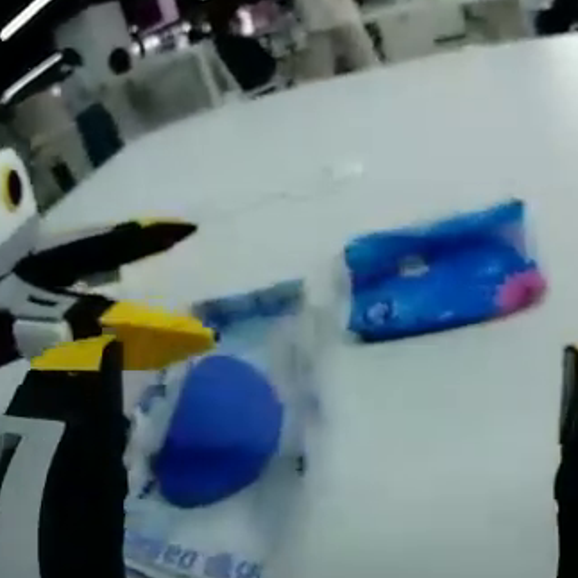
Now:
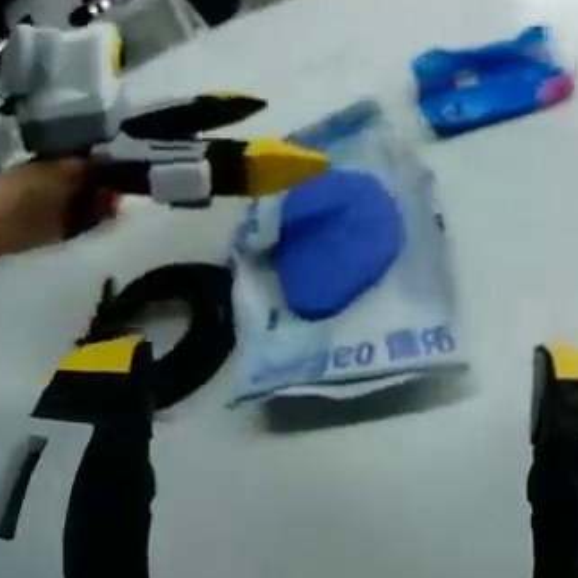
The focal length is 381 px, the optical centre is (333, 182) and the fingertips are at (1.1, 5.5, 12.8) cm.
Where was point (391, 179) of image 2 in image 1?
[286, 384]
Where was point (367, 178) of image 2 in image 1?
[263, 376]
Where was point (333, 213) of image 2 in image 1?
[220, 409]
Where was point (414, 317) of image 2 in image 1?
[245, 543]
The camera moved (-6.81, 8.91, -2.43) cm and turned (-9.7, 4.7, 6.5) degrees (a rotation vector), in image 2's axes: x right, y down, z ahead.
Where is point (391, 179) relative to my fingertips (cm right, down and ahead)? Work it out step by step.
Same point in image 1: (286, 384)
Lens distortion: too large to triangulate
Depth ≈ 23.3 cm
Right of the camera = (x - centre x) · depth / focal length = (391 - 333) · 23.3 / 381 = 3.5 cm
Down from the camera = (y - centre y) · depth / focal length = (179 - 182) · 23.3 / 381 = -0.2 cm
From the fingertips = (right, down, depth) - fingertips = (3.5, -0.2, 23.3) - (1.1, 5.5, 12.8) = (2.4, -5.7, 10.5) cm
Between the fingers? no
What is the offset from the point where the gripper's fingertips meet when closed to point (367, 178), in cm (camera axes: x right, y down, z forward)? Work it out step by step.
Same point in image 1: (263, 376)
Lens distortion: too large to triangulate
Depth ≈ 23.8 cm
Right of the camera = (x - centre x) · depth / focal length = (367 - 333) · 23.8 / 381 = 2.1 cm
Down from the camera = (y - centre y) · depth / focal length = (178 - 182) · 23.8 / 381 = -0.2 cm
From the fingertips = (right, down, depth) - fingertips = (2.1, -0.2, 23.8) - (1.1, 5.5, 12.8) = (1.0, -5.7, 11.0) cm
Between the fingers? no
